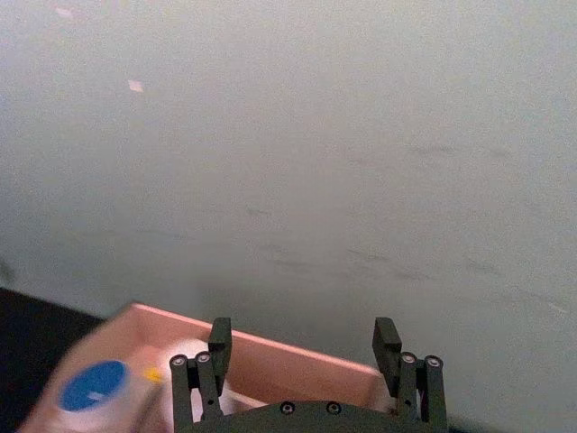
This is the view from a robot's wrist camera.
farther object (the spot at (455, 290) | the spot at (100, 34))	The spot at (100, 34)
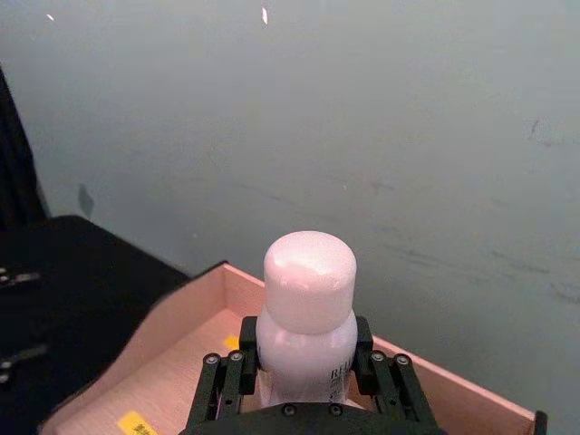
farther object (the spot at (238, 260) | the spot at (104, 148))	The spot at (104, 148)
